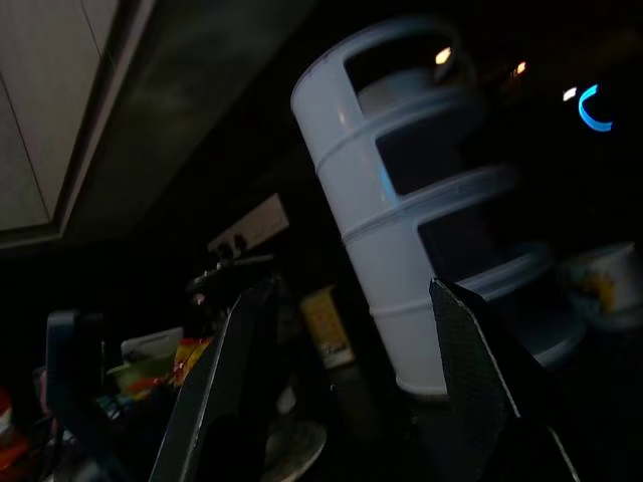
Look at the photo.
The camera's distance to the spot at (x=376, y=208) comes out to eighteen inches.
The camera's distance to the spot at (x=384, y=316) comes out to nineteen inches.
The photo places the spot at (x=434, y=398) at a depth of eighteen inches.
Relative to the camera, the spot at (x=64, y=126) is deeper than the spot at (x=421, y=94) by fifteen inches.
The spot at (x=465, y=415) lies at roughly three inches from the camera.
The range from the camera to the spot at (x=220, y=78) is twenty-six inches.
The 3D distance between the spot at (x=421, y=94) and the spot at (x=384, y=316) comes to ten inches.
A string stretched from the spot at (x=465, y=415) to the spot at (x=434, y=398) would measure sixteen inches.
